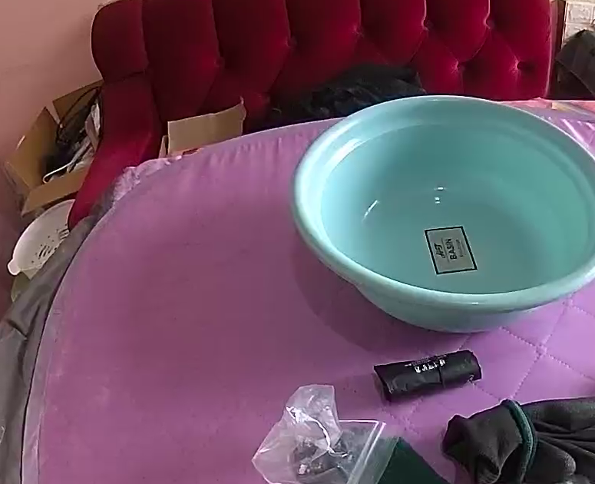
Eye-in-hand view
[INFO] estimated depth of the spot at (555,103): 647 mm
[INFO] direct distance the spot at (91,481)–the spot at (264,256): 266 mm
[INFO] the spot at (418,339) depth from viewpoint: 378 mm
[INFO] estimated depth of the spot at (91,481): 335 mm
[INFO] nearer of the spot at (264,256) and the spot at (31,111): the spot at (264,256)
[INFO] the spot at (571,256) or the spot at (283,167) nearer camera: the spot at (571,256)
